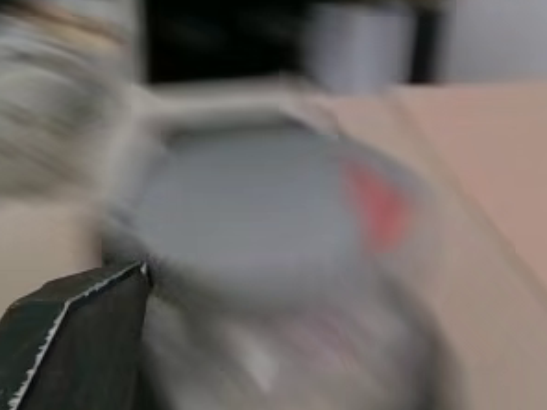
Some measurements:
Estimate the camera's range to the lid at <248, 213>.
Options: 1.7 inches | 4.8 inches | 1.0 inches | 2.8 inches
4.8 inches
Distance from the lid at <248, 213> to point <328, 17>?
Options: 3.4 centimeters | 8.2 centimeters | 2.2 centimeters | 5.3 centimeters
5.3 centimeters
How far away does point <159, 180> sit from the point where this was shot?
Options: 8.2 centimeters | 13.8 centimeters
13.8 centimeters
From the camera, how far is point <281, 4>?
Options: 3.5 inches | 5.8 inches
5.8 inches
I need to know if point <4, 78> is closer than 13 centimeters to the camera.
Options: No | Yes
No
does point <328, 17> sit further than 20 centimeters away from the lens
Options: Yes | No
No
